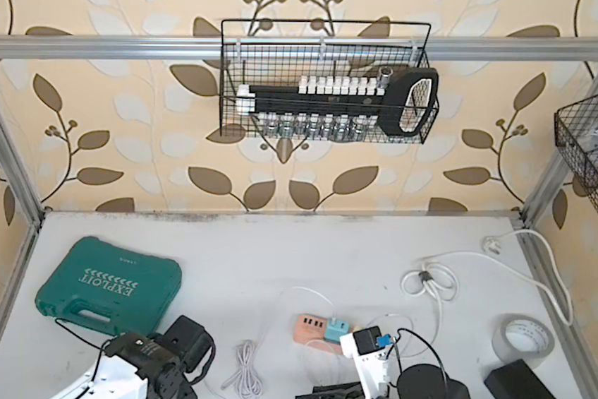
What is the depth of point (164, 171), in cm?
117.1
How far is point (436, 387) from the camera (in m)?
0.550
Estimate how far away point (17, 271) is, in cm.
118.8
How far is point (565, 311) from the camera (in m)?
1.111
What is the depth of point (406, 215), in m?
1.240
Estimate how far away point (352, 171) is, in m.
1.168
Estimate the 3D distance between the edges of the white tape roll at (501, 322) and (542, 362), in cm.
10.3
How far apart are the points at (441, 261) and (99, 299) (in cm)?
72.4
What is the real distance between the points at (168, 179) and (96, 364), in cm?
70.4
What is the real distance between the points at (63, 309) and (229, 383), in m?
0.356
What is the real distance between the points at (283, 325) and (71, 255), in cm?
47.4
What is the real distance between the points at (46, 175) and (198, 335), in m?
0.712
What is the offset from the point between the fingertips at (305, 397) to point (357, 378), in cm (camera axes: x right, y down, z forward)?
5.6, -4.4, -7.5
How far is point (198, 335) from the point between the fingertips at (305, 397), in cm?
17.6
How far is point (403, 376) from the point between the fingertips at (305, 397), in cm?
18.3
